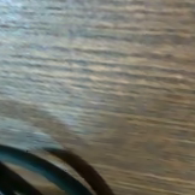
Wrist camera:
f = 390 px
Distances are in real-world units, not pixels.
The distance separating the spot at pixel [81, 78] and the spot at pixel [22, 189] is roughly 3.7 centimetres.
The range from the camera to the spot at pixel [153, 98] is 8.8 centimetres.
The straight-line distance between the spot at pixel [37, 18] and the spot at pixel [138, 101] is 3.0 centimetres.
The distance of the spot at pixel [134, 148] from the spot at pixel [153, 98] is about 1.4 centimetres.
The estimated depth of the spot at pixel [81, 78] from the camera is 9.2 centimetres.
